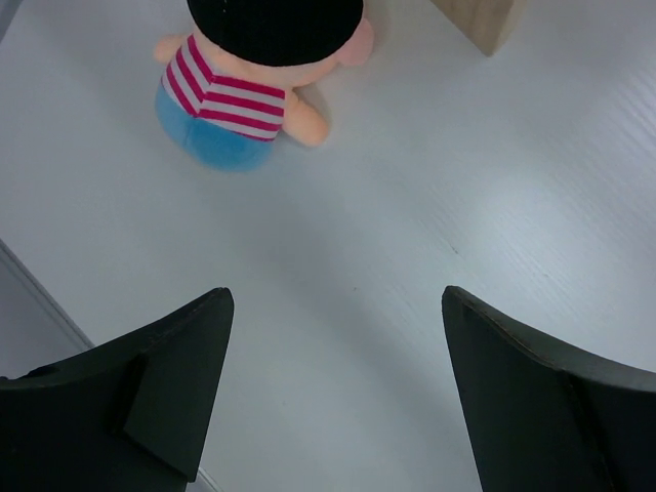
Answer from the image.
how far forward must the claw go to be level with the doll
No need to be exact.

about 6 in

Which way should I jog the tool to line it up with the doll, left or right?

left

